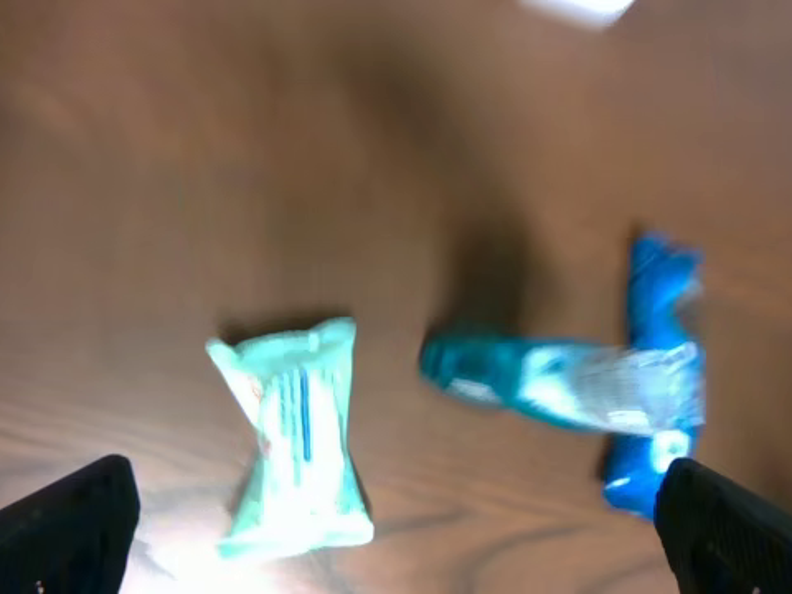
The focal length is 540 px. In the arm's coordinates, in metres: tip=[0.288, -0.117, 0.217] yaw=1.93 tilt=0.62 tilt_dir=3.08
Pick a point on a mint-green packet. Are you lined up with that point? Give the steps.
Mint-green packet: at (287, 368)
Going straight down, the gripper lands at: (285, 395)
Offset right in the image ≈ 0.001 m
Offset up in the image ≈ 0.015 m
Image right, in the arm's axes = (cos(yaw), sin(yaw)) = (cos(1.93), sin(1.93)) = (-0.352, 0.936)
Image up, in the arm's axes = (-sin(yaw), cos(yaw)) = (-0.936, -0.352)
Move = offset right × image right + offset up × image up = 0.001 × (-0.352, 0.936) + 0.015 × (-0.936, -0.352) = (-0.014, -0.004) m
Goal = tip + move = (0.288, -0.117) + (-0.014, -0.004) = (0.274, -0.121) m
Distance to move = √((-0.014)² + (-0.004)²) = 0.015 m
Lined up (within 0.02 m)? 0.015 < 0.02, so yes
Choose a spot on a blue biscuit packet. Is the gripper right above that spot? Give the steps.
Blue biscuit packet: at (662, 282)
Going straight down, the gripper lands at: (285, 395)
Offset right in the image ≈ 0.250 m
Offset up in the image ≈ 0.073 m
Image right, in the arm's axes = (cos(yaw), sin(yaw)) = (cos(1.93), sin(1.93)) = (-0.352, 0.936)
Image up, in the arm's axes = (-sin(yaw), cos(yaw)) = (-0.936, -0.352)
Move = offset right × image right + offset up × image up = 0.250 × (-0.352, 0.936) + 0.073 × (-0.936, -0.352) = (-0.156, 0.208) m
Goal = tip + move = (0.288, -0.117) + (-0.156, 0.208) = (0.132, 0.091) m
Distance to move = √((-0.156)² + 0.208²) = 0.260 m
Lined up (within 0.02 m)? 0.260 ≥ 0.02, so no
